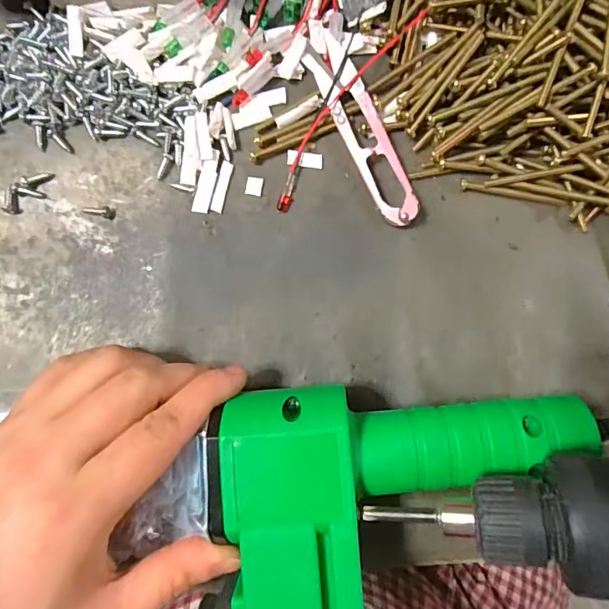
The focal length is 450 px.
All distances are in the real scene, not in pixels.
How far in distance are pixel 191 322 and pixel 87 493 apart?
8.9 cm

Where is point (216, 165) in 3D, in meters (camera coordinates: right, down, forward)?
(-0.044, -0.070, 0.222)

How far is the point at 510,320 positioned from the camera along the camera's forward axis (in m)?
0.23

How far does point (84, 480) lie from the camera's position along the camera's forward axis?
155 millimetres

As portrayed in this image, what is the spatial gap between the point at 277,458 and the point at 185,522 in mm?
53

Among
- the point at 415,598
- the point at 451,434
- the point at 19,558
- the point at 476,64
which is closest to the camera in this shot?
the point at 19,558

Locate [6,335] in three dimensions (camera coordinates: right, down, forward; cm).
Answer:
(-14.2, 1.4, 21.9)

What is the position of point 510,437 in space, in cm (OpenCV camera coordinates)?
(8.2, 5.3, 17.8)

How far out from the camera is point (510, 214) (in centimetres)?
22.8

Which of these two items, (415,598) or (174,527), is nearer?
(174,527)

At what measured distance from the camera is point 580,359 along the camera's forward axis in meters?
0.23

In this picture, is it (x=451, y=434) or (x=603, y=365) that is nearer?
(x=451, y=434)

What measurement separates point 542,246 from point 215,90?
0.612 feet

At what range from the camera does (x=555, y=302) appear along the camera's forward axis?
0.23 m

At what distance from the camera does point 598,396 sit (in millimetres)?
224

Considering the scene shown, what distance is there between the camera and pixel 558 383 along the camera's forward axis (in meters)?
0.23

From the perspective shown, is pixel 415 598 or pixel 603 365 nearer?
pixel 603 365

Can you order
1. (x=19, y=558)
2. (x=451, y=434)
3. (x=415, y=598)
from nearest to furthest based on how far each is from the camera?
1. (x=19, y=558)
2. (x=451, y=434)
3. (x=415, y=598)

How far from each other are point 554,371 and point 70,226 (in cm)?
25.3

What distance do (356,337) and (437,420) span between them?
5.8 cm

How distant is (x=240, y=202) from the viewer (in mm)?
224

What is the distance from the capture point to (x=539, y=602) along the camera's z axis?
348 mm

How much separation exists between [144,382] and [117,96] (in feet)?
0.47
